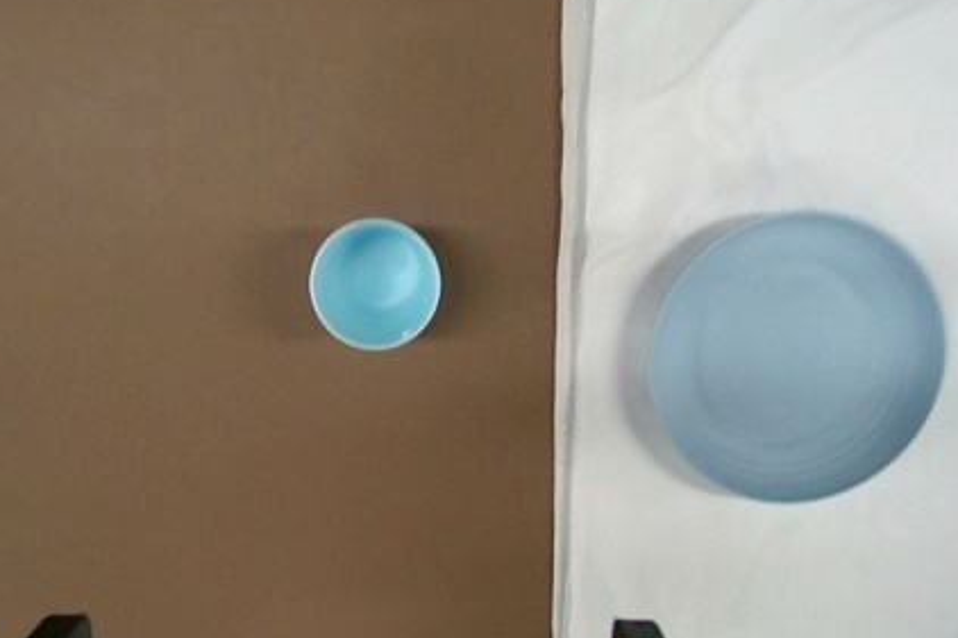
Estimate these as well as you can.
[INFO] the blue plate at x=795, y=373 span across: 0.20 meters.
